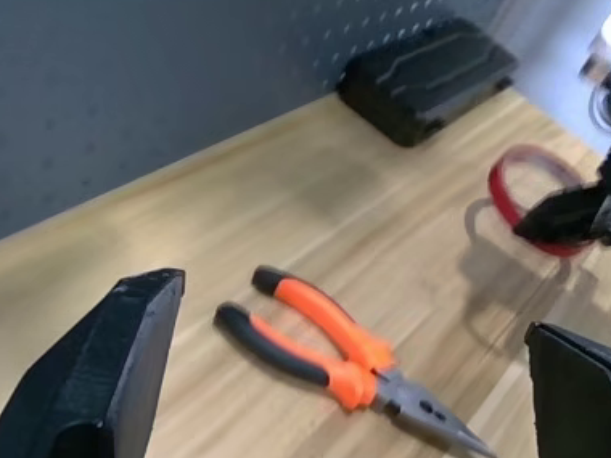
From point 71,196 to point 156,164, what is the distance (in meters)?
0.06

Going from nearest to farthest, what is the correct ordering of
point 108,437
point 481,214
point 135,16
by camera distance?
1. point 108,437
2. point 135,16
3. point 481,214

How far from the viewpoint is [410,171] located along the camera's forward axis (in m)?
0.48

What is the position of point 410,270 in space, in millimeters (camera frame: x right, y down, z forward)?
(67, 27, 406)

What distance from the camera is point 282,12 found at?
1.356 feet

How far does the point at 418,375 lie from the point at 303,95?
24.4cm

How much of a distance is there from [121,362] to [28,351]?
0.25 m

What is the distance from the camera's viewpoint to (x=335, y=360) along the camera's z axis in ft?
1.08

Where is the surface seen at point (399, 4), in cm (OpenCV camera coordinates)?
(7.9, -18.8, 55.1)

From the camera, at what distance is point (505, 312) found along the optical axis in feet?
1.30

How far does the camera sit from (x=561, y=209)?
0.40 metres

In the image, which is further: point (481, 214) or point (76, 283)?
point (481, 214)

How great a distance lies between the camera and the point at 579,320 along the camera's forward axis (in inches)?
15.87

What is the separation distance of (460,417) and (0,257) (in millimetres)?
255

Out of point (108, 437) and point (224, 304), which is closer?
point (108, 437)

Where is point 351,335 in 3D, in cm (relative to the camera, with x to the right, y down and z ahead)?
(2.4, 5.8, 34.4)

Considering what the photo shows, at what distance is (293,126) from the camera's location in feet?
1.61

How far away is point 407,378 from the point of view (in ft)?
1.12

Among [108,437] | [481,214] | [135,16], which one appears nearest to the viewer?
[108,437]

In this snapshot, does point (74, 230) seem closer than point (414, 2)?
Yes

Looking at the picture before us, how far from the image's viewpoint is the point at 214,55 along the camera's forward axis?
1.244 ft

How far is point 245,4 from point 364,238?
159 millimetres

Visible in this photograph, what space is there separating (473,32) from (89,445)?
1.939 feet
